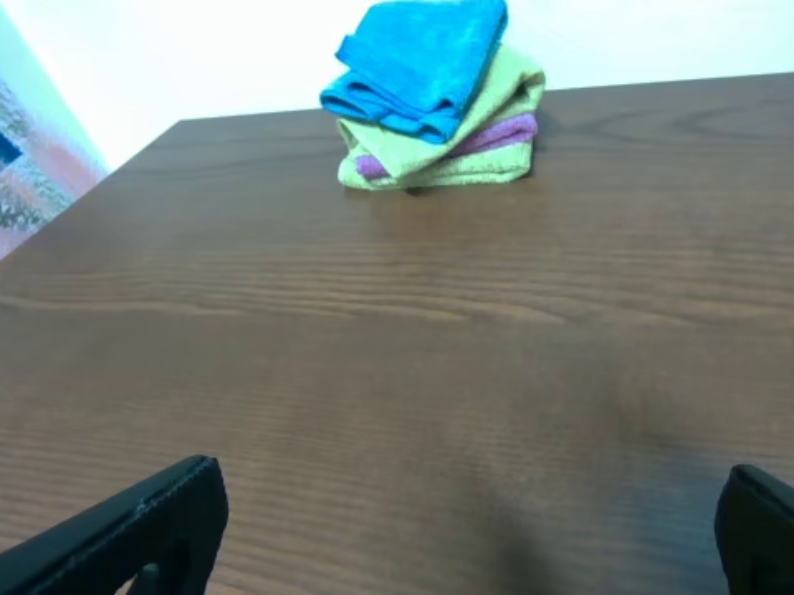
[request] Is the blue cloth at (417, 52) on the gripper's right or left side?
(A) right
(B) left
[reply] (B) left
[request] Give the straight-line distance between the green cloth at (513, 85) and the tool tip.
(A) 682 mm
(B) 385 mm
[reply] (B) 385 mm
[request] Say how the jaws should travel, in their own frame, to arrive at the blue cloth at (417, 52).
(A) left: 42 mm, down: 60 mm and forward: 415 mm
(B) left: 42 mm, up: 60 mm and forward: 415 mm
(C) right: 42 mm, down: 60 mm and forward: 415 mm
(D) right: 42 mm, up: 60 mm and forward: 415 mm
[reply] (B) left: 42 mm, up: 60 mm and forward: 415 mm
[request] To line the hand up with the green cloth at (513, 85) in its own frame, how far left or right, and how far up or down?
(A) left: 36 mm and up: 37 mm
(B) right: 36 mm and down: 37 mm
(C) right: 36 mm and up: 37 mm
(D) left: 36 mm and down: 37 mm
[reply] (C) right: 36 mm and up: 37 mm
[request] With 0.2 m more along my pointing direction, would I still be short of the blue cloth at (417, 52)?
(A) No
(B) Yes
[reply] (B) Yes
